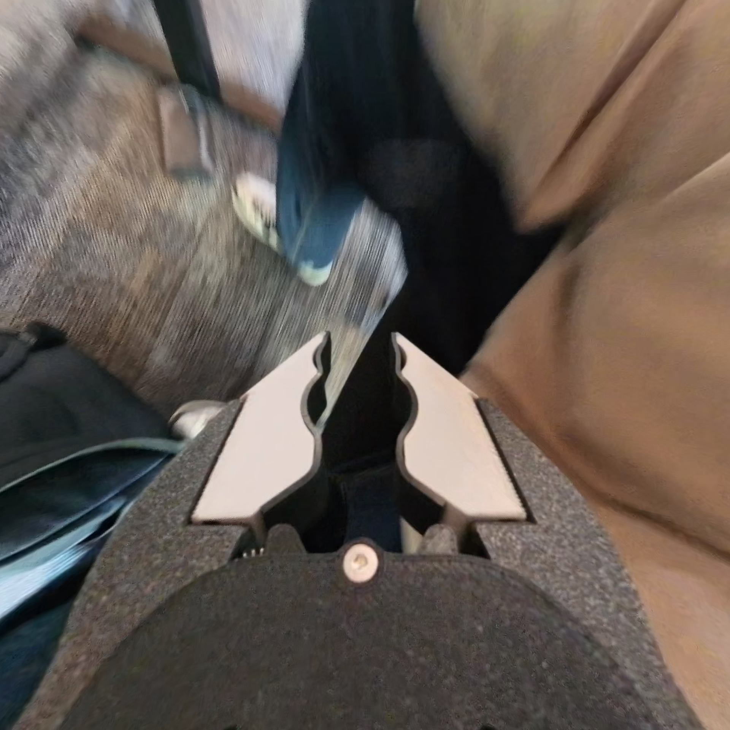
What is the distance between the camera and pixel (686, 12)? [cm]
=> 11.4 centimeters
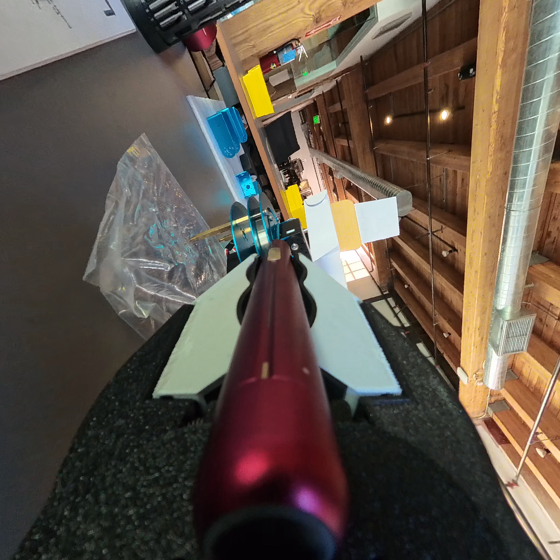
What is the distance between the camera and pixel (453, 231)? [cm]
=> 404.9 centimeters
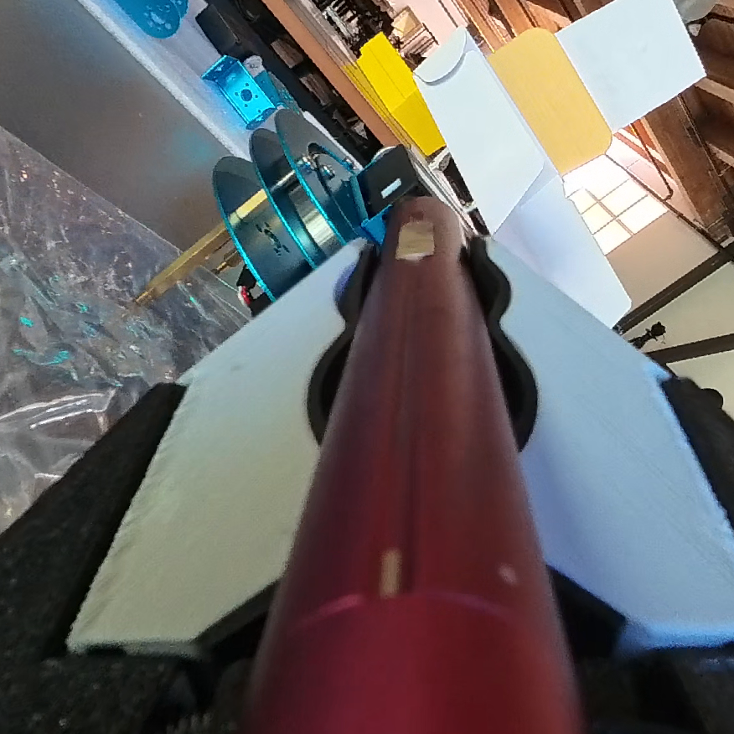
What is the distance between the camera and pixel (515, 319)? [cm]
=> 10.3 centimeters
